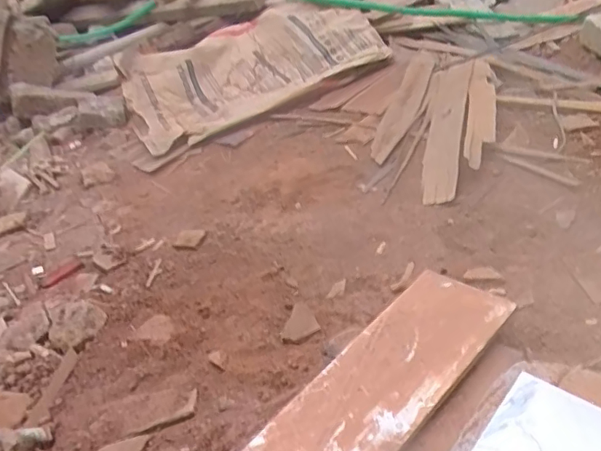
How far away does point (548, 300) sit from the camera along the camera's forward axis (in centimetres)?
70.0

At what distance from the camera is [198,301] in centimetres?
83.9

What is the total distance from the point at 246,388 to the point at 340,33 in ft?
3.307

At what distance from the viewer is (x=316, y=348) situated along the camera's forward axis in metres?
0.716

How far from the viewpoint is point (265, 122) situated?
1.261 m

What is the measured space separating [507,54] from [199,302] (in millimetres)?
963

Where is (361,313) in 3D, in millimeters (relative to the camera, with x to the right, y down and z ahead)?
(88, 125, 753)

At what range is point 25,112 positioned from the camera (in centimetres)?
152.5

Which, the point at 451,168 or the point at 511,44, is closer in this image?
the point at 451,168

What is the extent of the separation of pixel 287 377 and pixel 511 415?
0.992ft

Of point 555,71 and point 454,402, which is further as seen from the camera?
point 555,71

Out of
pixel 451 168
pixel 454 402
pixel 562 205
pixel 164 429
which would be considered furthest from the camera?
pixel 451 168

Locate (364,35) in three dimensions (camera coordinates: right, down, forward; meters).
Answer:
(0.171, -0.499, 1.405)

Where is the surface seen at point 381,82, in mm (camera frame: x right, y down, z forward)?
(198, -346, 1290)

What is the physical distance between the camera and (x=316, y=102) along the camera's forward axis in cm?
127.9

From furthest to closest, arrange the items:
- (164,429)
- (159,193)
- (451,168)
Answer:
(159,193) → (451,168) → (164,429)

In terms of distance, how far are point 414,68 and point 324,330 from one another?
0.849 metres

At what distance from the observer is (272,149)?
3.740 feet

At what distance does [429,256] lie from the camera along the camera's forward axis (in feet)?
2.654

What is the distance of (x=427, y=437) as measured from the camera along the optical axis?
22.48 inches

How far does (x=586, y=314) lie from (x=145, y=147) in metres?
0.974

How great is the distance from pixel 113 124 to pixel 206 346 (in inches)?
33.52

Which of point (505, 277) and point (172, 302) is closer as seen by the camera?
point (505, 277)
